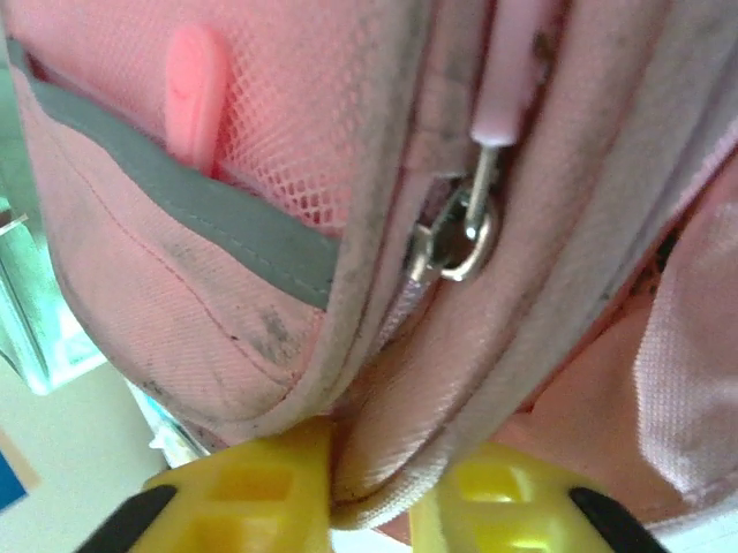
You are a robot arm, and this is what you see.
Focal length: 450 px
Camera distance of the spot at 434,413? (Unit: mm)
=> About 65 mm
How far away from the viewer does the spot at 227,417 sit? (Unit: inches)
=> About 3.6 in
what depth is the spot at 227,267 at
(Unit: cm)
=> About 8.5 cm
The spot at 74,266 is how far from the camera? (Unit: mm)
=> About 125 mm
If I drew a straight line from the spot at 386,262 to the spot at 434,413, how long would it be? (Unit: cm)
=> About 2.3 cm
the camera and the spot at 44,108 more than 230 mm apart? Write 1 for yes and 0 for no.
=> 0
